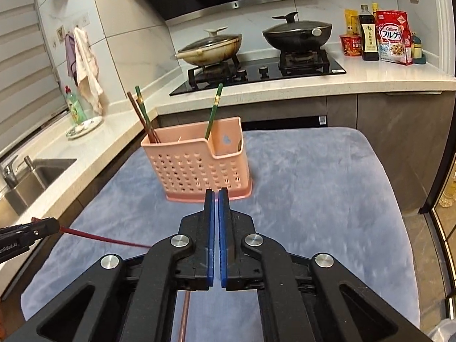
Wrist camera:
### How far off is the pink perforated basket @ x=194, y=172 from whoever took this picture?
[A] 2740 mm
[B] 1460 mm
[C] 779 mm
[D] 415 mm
[D] 415 mm

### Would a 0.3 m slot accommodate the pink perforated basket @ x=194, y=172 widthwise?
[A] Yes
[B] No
[A] Yes

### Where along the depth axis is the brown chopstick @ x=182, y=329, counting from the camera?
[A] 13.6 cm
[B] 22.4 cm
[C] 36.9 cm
[B] 22.4 cm

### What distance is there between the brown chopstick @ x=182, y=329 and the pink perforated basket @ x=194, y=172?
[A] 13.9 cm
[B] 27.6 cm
[B] 27.6 cm

